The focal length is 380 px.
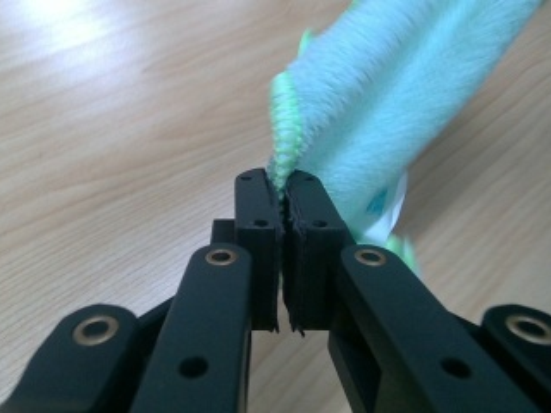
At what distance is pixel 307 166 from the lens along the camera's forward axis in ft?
0.452

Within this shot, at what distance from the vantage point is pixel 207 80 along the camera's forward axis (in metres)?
0.245

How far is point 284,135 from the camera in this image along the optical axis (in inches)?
4.86

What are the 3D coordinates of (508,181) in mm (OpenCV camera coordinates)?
(143, -15, 239)

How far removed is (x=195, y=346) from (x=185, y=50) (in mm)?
246

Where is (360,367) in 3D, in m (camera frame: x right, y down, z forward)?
(0.017, 0.032, 0.076)

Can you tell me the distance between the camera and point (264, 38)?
10.88 inches

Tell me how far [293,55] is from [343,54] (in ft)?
0.465

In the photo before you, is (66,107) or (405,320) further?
(66,107)

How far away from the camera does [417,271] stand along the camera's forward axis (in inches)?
7.70

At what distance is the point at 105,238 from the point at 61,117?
0.087m

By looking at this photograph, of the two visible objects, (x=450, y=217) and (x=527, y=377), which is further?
(x=450, y=217)

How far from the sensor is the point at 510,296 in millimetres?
198

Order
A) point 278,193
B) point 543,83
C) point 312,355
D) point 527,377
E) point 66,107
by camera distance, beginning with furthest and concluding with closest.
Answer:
point 543,83 → point 66,107 → point 312,355 → point 278,193 → point 527,377

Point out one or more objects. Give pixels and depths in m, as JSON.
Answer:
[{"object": "cloth", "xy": [393, 85], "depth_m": 0.157}]

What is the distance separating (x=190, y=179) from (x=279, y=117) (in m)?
0.092

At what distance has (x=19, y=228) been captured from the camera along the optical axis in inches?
6.85

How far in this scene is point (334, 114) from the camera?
138mm
